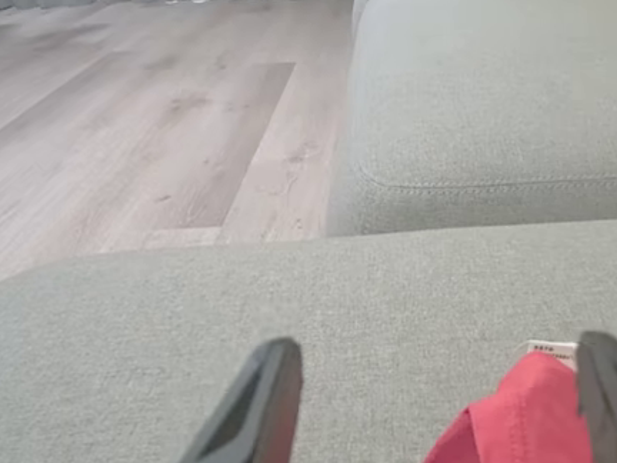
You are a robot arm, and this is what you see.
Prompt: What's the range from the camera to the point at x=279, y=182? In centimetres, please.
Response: Depth: 151.9 centimetres.

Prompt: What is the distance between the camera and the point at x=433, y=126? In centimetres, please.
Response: It's about 67.8 centimetres away.

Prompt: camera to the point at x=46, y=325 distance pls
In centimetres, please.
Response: 41.2 centimetres from the camera.

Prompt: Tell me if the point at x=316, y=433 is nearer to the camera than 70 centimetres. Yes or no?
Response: yes

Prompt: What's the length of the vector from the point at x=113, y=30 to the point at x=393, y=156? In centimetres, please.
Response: Just about 277.9 centimetres.

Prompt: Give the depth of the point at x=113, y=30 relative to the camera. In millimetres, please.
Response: That's 3186 millimetres.

